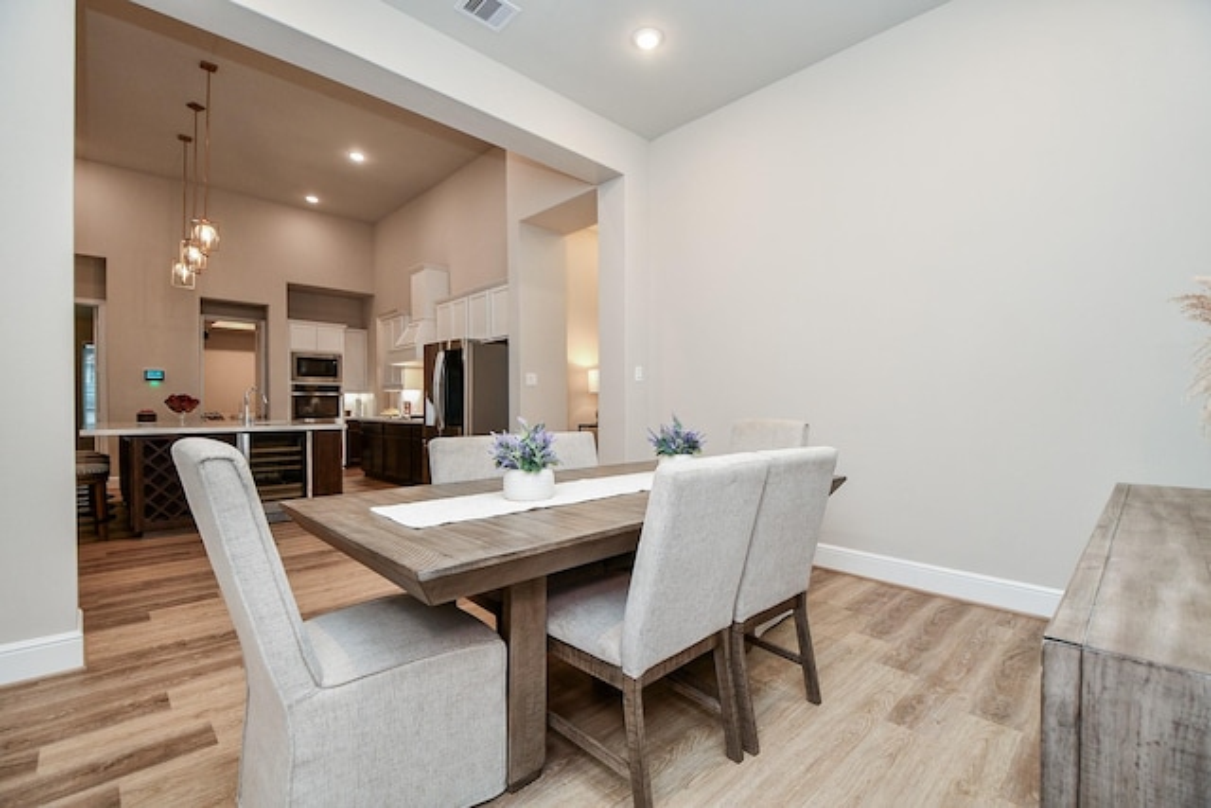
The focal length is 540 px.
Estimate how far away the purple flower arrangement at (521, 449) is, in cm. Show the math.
Edges: (491, 451), (556, 452)
Real size ≈ 21.3 cm
Apparent size = sqrt((556 - 491)^2 + (452 - 451)^2) = 65 px
Depth = focal length * real size / apparent size = 540 * 21.3 / 65 = 177.0 cm
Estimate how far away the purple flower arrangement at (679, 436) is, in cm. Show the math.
Edges: (647, 437), (703, 437)
Real size ≈ 24.1 cm
Apparent size = 703 - 647 = 56 px
Depth = focal length * real size / apparent size = 540 * 24.1 / 56 = 232.4 cm
